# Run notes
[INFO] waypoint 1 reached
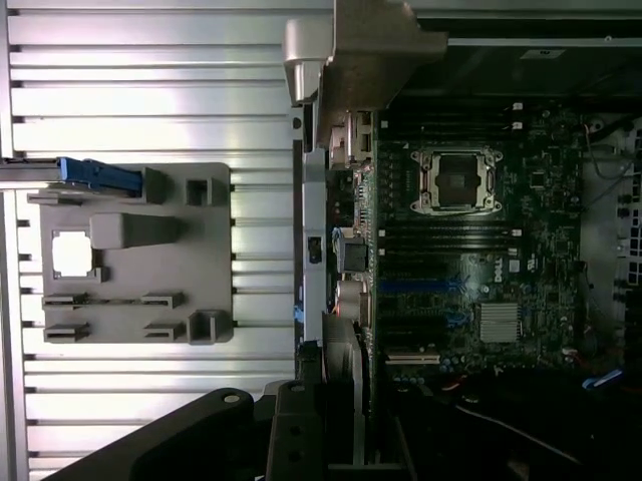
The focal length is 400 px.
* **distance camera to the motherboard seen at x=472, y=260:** 0.442 metres
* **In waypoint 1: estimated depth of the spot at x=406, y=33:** 0.089 metres
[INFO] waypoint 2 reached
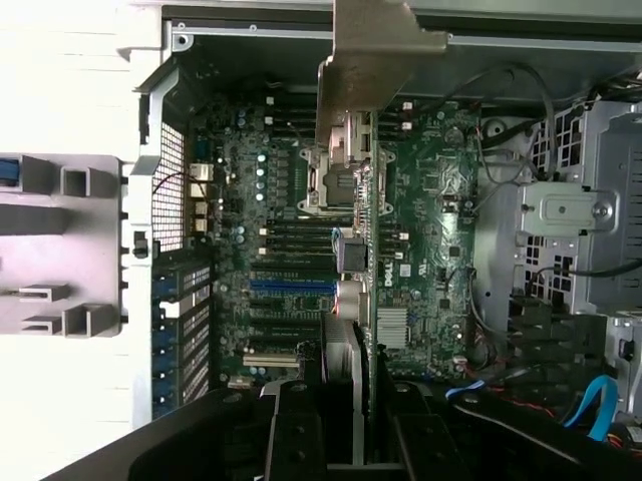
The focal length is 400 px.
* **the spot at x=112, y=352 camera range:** 0.457 metres
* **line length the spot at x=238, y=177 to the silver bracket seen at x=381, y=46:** 0.357 metres
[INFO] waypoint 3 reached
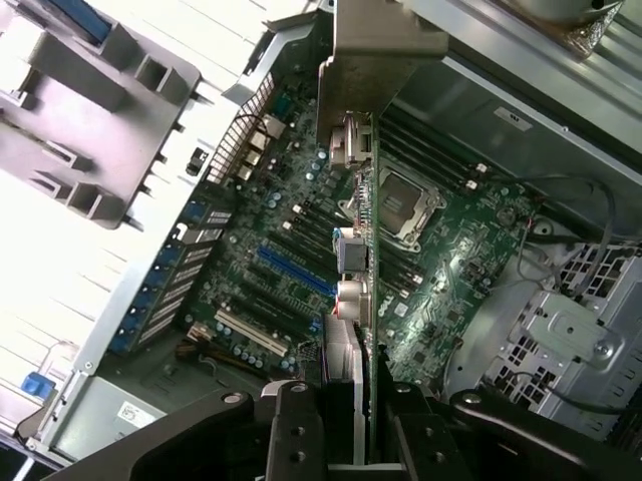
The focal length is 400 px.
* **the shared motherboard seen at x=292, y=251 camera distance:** 0.427 metres
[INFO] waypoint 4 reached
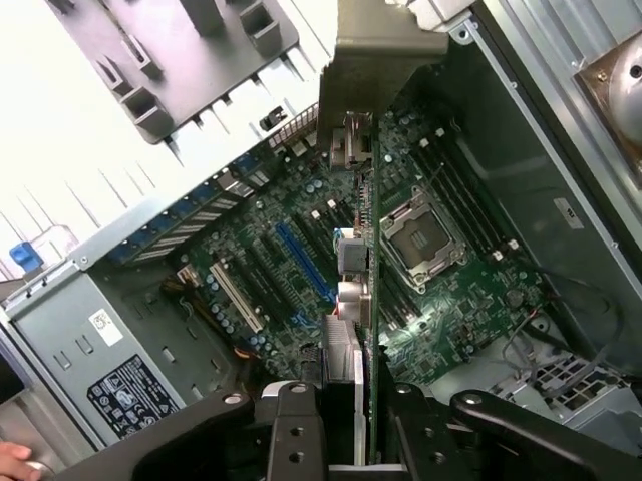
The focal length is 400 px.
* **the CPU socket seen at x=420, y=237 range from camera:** 0.429 metres
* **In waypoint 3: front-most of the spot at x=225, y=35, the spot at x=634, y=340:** The spot at x=634, y=340
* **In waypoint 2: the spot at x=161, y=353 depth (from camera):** 0.317 metres
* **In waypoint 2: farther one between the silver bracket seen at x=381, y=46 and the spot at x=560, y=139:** The spot at x=560, y=139
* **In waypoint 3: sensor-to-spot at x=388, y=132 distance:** 0.423 metres
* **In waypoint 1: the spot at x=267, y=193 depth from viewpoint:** 0.457 metres
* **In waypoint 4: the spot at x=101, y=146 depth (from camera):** 0.441 metres
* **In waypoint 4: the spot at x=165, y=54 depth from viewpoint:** 0.432 metres
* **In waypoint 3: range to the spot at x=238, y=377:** 0.410 metres
